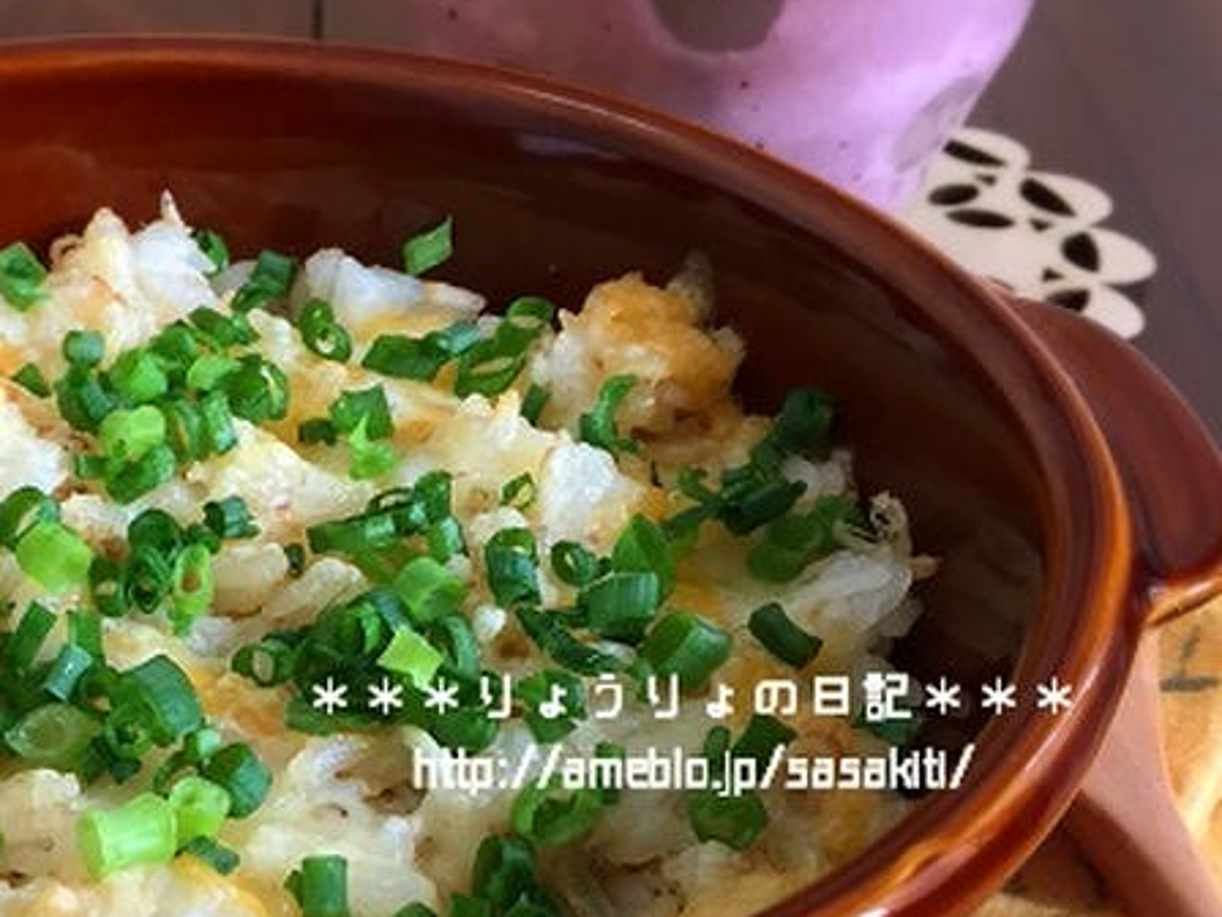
<question>Guess how far the white lace doily is from the lens. I need it in millimeters.</question>
<answer>~416 mm</answer>
<question>Need the farther of the spot at (743,99) and the spot at (415,817) from the camera.</question>
<answer>The spot at (743,99)</answer>
<question>Range to the spot at (105,268), in millimeters?</question>
<answer>~340 mm</answer>
